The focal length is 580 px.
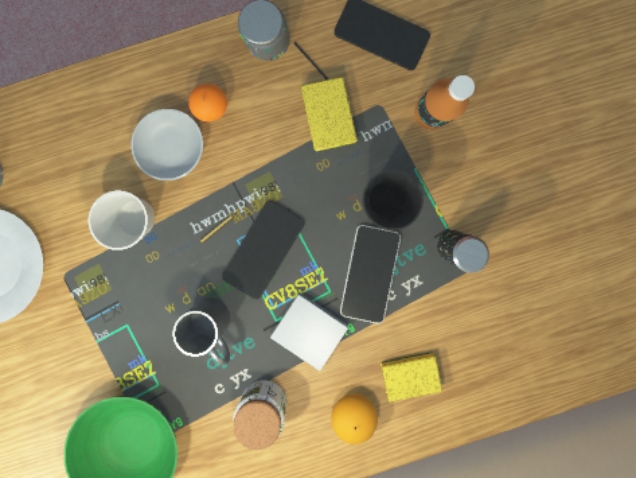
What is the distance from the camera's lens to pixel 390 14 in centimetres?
92.9

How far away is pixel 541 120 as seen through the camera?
94.4cm

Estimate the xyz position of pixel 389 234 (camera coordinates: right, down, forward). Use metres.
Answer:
(0.119, -0.008, 0.958)

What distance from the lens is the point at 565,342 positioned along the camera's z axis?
973 millimetres

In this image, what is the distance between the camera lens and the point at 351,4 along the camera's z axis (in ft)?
3.048

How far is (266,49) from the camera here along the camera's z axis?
86.7 centimetres

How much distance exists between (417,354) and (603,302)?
0.321 m

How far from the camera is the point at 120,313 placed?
98.9 centimetres

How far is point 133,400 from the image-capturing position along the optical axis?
0.965 meters

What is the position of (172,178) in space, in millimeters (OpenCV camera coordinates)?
(-234, -99, 937)

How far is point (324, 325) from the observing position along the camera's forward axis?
95.9 cm

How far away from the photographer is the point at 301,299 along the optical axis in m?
0.956

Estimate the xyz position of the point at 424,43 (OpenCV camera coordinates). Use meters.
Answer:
(0.178, -0.326, 0.931)
